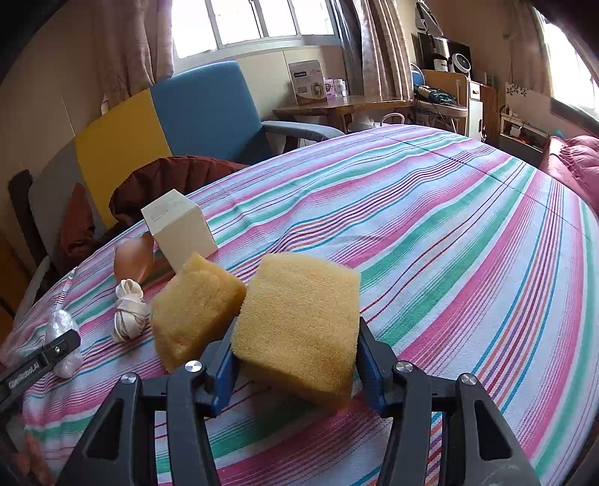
Prompt: What does the yellow sponge block at (294, 338) measure across?
[A] 26 mm
[B] 53 mm
Response: B

